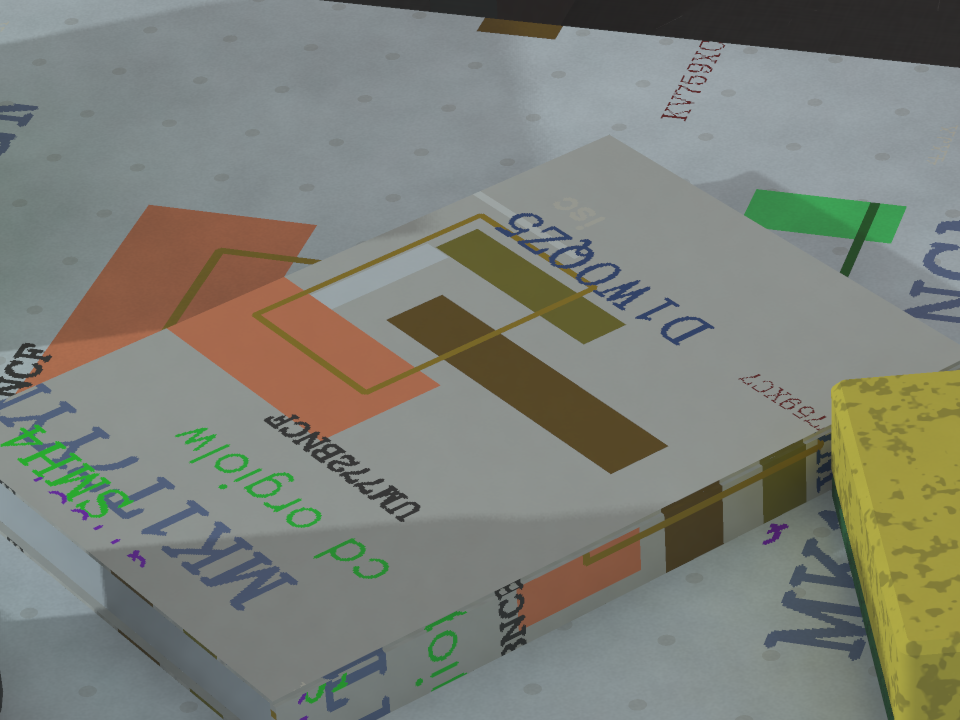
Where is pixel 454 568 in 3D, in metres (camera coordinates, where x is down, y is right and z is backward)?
(0.043, -0.005, -0.885)

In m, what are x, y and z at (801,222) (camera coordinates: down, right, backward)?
(-0.033, 0.078, -1.024)

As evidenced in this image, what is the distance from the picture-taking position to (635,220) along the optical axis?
0.997 m

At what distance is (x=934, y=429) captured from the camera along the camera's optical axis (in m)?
0.894

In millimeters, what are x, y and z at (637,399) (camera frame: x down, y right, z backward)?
(9, 35, -934)

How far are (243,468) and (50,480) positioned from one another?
42mm

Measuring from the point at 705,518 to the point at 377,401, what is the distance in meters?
0.081

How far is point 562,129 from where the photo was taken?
1.067m

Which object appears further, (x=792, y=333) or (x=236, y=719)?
(x=792, y=333)

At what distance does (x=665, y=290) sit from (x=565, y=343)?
3.1 centimetres

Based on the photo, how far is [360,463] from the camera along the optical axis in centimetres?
91.9

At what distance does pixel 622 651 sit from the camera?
0.885m

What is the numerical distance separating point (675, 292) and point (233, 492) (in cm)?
12.2

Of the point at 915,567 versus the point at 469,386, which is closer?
the point at 915,567

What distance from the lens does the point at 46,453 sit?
0.929 m

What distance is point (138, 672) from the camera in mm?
888

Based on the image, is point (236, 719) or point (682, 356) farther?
point (682, 356)

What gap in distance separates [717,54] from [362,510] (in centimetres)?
23.7

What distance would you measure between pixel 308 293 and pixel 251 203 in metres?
0.073

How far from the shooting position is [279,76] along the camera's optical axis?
1.097m

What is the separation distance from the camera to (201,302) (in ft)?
3.306
